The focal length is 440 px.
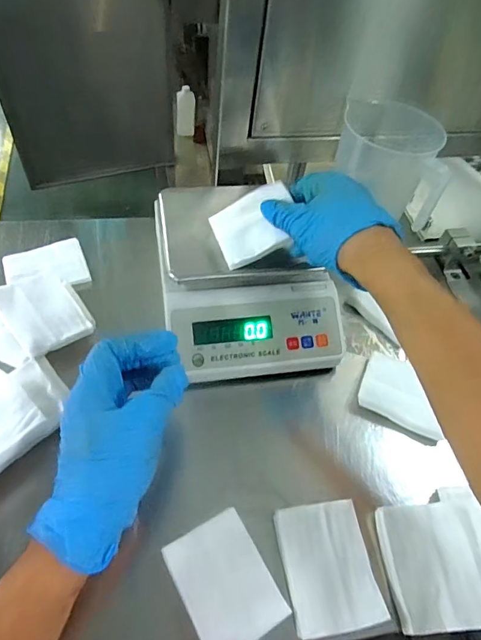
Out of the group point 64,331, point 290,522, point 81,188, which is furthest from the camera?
point 81,188

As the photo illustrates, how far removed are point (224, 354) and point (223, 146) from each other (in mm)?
264

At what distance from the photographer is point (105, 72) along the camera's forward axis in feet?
4.783

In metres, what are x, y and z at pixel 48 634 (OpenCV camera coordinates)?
(-0.126, 0.207, 0.293)

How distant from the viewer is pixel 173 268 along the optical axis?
45.8 centimetres

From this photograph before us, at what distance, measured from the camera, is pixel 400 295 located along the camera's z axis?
32.6cm

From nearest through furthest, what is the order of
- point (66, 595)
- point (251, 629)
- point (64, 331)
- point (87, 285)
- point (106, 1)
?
point (66, 595), point (251, 629), point (64, 331), point (87, 285), point (106, 1)

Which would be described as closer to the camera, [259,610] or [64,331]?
[259,610]

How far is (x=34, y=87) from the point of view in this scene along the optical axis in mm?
1401

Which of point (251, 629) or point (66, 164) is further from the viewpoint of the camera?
point (66, 164)

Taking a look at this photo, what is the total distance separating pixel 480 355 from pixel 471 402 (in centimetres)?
3.3

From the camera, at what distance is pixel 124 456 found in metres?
0.311

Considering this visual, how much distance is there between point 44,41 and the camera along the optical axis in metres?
1.332

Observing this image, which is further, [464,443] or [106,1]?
[106,1]

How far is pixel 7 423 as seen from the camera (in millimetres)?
370

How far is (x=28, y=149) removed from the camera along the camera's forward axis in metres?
1.513

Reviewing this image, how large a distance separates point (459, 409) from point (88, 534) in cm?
26.8

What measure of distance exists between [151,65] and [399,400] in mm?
1560

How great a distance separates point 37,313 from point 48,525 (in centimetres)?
22.8

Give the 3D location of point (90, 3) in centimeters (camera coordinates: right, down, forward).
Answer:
(-46.3, -97.7, 131.2)

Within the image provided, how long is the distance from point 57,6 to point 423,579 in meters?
1.635

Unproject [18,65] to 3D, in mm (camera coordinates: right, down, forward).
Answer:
(-696, -802, 1339)

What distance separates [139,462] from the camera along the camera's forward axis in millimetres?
315
